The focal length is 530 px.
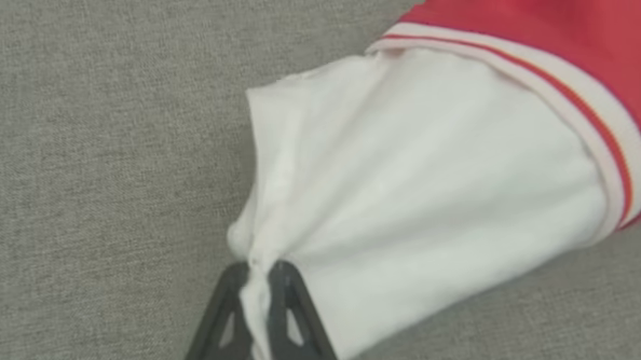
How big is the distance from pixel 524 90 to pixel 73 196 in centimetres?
15.3

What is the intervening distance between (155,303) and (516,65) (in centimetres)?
14.0

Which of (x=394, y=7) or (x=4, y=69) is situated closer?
(x=4, y=69)

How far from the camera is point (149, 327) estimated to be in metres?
0.159

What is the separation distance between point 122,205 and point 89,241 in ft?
0.056

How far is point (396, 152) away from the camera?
0.153 m

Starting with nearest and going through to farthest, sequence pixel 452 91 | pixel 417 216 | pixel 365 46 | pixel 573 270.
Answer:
pixel 417 216 → pixel 452 91 → pixel 573 270 → pixel 365 46

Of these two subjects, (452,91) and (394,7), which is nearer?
(452,91)

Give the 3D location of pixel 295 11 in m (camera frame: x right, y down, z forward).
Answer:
(-0.011, -0.068, 0.224)

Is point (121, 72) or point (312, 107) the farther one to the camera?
point (121, 72)

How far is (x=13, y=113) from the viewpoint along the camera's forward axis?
0.183 metres

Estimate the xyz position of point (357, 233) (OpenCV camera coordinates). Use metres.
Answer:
(0.009, 0.014, 0.139)

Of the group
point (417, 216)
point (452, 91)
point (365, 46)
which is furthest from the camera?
point (365, 46)

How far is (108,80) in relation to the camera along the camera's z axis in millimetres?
195

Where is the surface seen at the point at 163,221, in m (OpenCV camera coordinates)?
(-0.054, 0.014, 0.175)

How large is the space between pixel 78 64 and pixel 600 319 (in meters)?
0.209

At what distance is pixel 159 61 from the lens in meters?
0.203

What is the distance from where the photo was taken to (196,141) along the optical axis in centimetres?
19.0

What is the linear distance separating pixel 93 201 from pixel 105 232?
0.041ft

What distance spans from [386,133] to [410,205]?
22 mm

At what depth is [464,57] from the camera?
18.3 centimetres

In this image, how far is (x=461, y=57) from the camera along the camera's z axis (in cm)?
18.3

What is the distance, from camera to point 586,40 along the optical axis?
204mm
